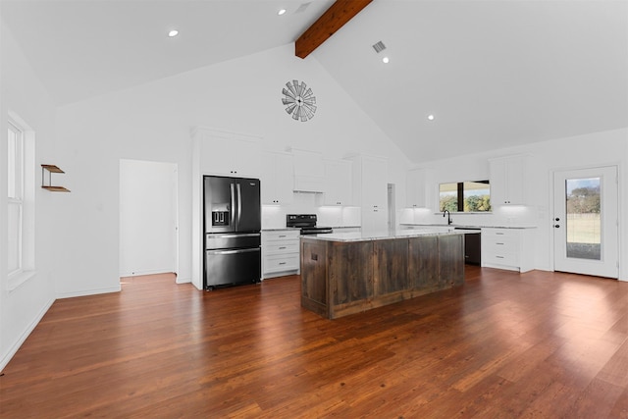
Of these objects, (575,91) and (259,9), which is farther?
(575,91)

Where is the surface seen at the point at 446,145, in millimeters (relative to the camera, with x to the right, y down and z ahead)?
(3218, -1544, 7543)

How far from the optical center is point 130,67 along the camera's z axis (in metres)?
4.00

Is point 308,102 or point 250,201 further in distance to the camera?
point 308,102

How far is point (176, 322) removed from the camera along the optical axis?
133 inches

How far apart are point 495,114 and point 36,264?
24.6 ft

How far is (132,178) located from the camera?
19.5ft

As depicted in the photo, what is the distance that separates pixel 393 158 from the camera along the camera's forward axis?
27.4ft

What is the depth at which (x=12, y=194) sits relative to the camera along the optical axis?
3.10m

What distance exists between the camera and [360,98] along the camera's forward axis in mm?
7328

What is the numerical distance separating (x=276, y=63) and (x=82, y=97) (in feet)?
11.0

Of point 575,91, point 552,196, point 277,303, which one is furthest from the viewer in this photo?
point 552,196

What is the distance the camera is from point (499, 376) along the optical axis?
222 cm

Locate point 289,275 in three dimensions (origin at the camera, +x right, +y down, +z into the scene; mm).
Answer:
(-459, 1254, 5945)

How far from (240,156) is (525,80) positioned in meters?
4.87

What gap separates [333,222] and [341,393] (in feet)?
16.8

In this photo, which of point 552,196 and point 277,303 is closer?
point 277,303

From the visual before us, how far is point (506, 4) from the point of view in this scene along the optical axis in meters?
4.15

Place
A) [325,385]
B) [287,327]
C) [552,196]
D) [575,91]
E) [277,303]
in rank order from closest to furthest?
[325,385] < [287,327] < [277,303] < [575,91] < [552,196]

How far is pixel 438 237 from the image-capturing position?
4.58 meters

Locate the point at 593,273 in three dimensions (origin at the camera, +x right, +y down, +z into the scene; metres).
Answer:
(5.07, 1.16, 5.66)

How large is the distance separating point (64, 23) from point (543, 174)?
7746mm

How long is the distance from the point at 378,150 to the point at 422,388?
21.5ft
